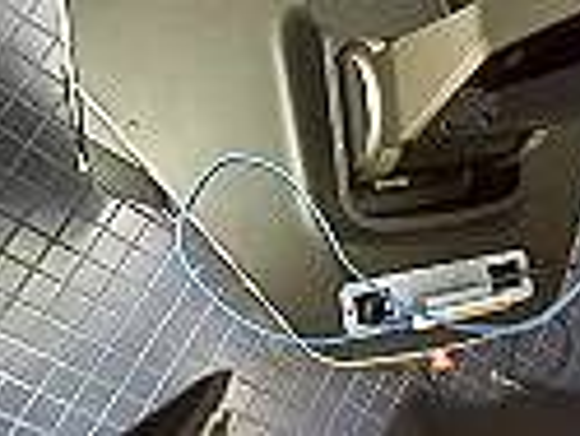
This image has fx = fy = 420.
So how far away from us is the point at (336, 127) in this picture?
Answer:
Approximately 0.368 m.
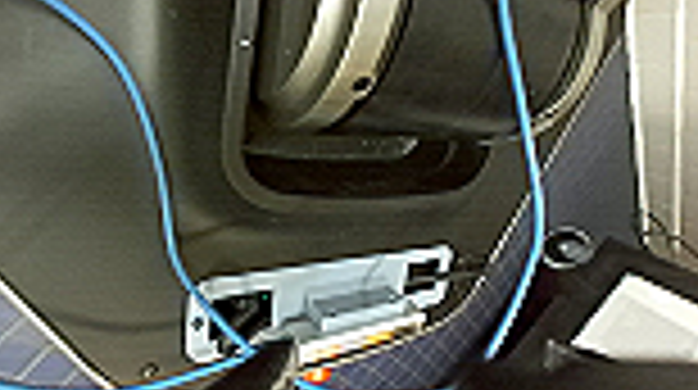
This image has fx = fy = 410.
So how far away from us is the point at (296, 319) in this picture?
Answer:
Approximately 0.265 m.
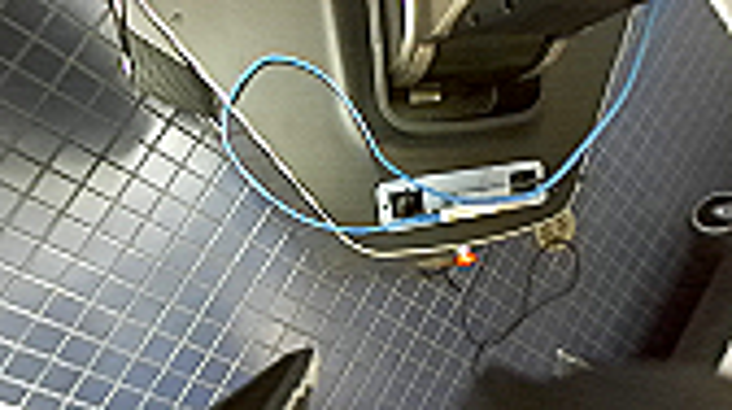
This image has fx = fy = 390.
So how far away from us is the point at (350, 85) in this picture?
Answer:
Approximately 0.392 m.
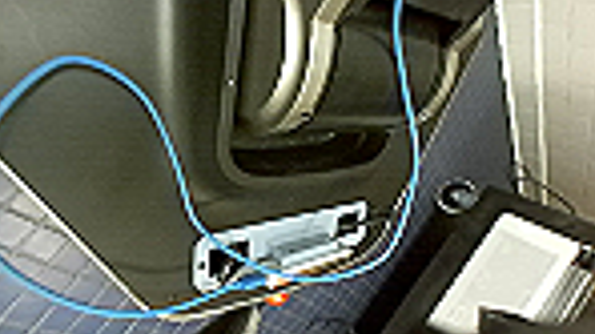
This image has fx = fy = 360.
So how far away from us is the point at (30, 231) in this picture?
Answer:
Approximately 0.510 m.
